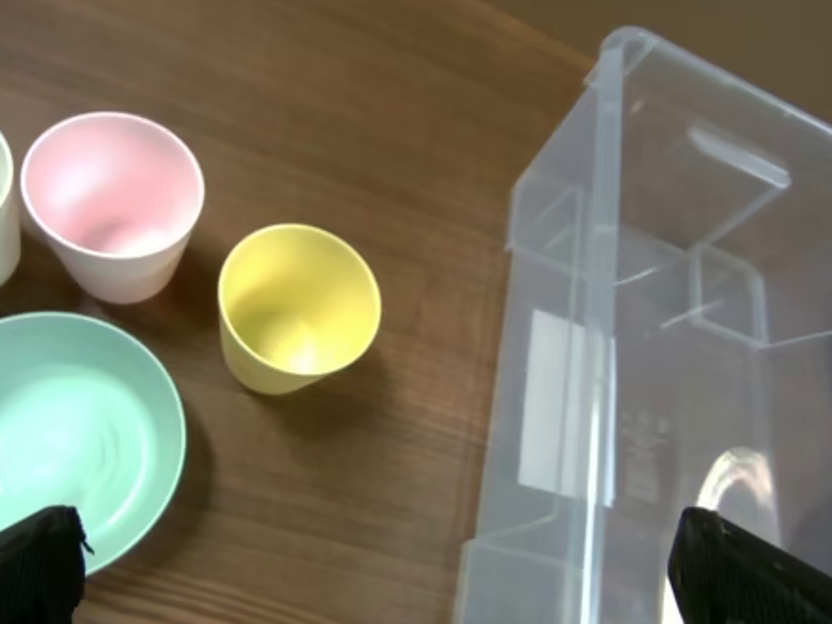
If someone pokes the left side of the yellow cup at (297,292) from the camera's perspective, does it slide farther or closer with respect to the pink cup at (112,178)?
[a] closer
[b] farther

[b]

Copying the photo's arrangement of the pink cup at (112,178) and the yellow cup at (297,292) onto a shelf, which side would the pink cup at (112,178) occupy, left or right?
[a] left
[b] right

[a]

